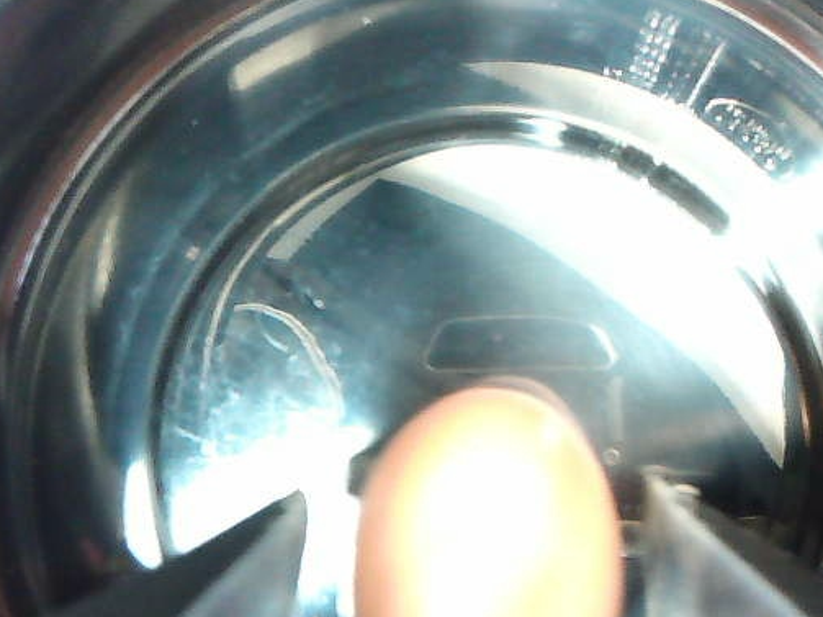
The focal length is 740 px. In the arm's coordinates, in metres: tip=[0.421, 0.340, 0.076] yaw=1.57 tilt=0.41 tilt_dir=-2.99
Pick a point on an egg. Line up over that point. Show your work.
Egg: at (486, 567)
Spot straight below the gripper: (495, 500)
Gap right in the picture ≈ 0.001 m
Gap up in the picture ≈ -0.003 m
Picture right, in the arm's axes = (cos(yaw), sin(yaw)) = (cos(1.57), sin(1.57)) = (0.001, 1.000)
Picture up, in the arm's axes = (-sin(yaw), cos(yaw)) = (-1.000, 0.001)
Move = gap right × picture right + gap up × picture up = 0.001 × (0.001, 1.000) + (-0.003) × (-1.000, 0.001) = (0.003, 0.001) m
New position = tip + move = (0.421, 0.340) + (0.003, 0.001) = (0.424, 0.341) m
Distance to move = √(0.003² + 0.001²) = 0.003 m
Lined up already (within 0.02 m)? 0.003 < 0.02, so yes
